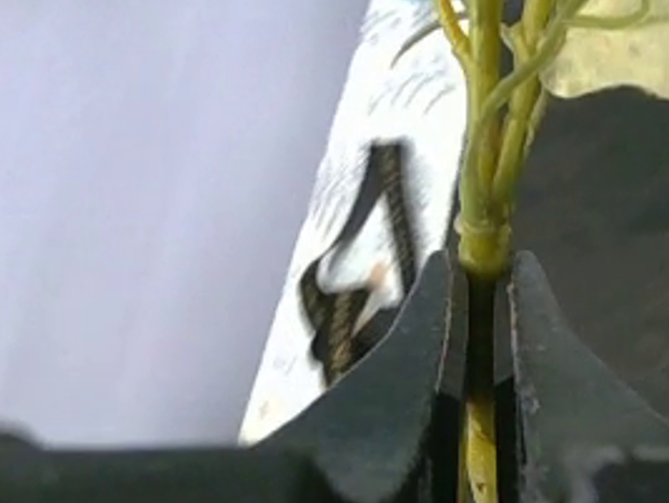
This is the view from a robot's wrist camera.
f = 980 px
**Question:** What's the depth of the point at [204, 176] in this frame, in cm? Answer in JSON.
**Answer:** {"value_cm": 82.6}

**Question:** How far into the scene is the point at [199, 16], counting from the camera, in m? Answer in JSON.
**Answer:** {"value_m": 0.797}

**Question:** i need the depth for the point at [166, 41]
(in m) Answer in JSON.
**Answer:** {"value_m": 0.792}

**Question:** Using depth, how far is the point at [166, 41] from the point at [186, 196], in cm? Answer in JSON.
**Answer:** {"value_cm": 12.6}

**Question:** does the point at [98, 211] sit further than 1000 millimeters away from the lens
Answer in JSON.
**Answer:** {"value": false}

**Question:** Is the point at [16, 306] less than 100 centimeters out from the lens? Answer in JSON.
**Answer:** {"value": true}

